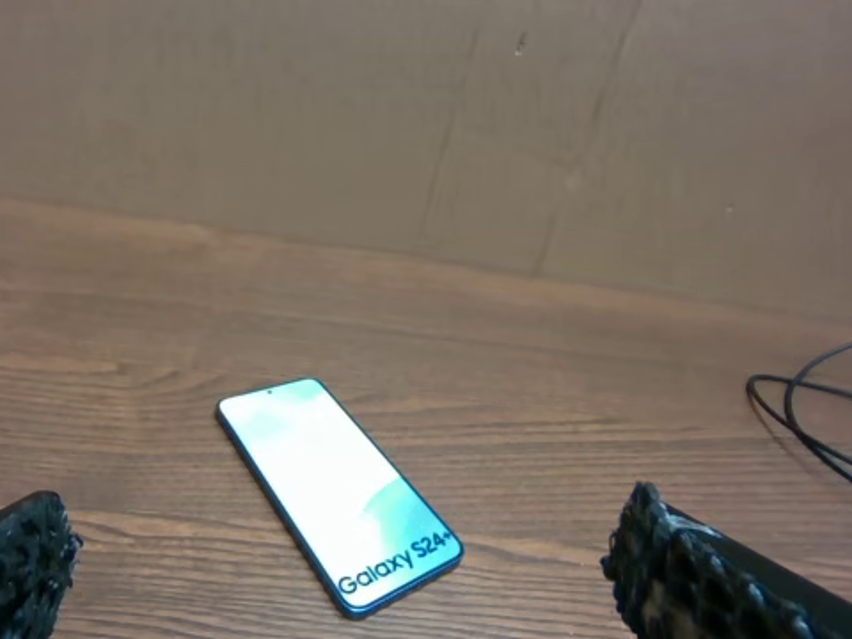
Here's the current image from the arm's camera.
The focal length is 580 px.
<question>The phone at (377, 540) within 0.45 m of the fingers' ends? (Y/N)</question>
<answer>Y.</answer>
